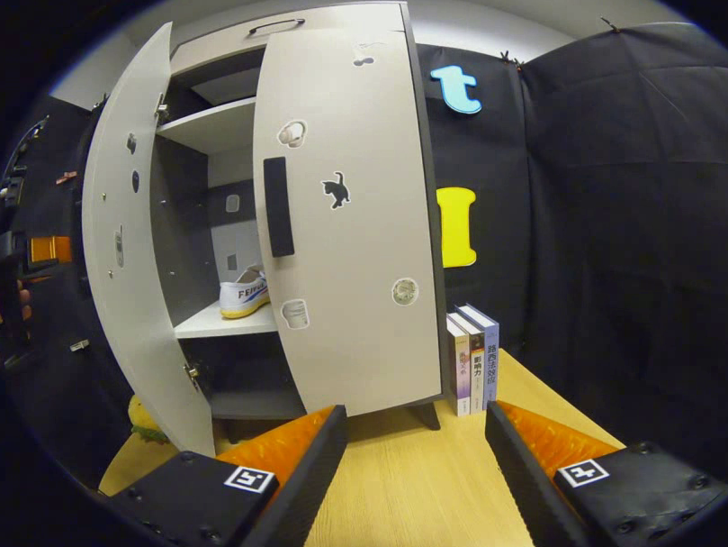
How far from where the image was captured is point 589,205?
67.6 cm

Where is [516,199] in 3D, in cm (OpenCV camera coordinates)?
(55.8, -32.1, 93.2)

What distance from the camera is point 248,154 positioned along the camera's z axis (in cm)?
65.3

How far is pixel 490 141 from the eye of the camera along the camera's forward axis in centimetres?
87.4

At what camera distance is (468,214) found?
3.000 ft

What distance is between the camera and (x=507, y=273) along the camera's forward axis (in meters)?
0.986

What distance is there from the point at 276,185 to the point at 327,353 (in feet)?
0.956

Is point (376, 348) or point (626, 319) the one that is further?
point (626, 319)

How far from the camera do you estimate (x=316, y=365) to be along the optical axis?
43.6 cm

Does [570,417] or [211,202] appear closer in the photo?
[570,417]

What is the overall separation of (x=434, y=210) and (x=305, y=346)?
1.035 ft

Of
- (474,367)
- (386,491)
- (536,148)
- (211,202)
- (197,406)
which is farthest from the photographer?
(536,148)

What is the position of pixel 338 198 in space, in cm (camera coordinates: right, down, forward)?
(-3.9, -12.2, 40.3)

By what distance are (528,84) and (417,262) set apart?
3.519ft

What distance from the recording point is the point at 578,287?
0.777 meters

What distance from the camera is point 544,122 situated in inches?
30.20

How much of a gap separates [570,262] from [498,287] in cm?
29.5

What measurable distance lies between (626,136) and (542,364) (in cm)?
102.9

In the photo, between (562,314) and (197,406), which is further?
(562,314)

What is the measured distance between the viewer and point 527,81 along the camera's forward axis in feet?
2.523

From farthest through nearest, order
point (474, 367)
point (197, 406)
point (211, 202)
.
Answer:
point (211, 202) → point (474, 367) → point (197, 406)

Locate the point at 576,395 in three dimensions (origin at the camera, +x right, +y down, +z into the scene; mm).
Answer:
(779, 528, 768)

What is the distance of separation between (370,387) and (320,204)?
13.82 inches
